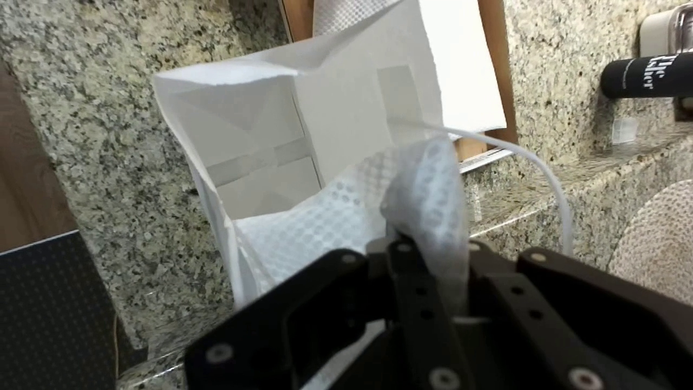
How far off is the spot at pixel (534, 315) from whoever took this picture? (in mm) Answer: approx. 90 millimetres
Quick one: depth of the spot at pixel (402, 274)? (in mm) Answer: approx. 107 millimetres
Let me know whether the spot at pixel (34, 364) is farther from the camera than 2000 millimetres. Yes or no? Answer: no
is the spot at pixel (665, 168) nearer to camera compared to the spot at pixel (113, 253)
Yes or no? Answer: no
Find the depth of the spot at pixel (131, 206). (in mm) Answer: approx. 483 millimetres
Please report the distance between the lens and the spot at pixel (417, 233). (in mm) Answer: approx. 132 millimetres
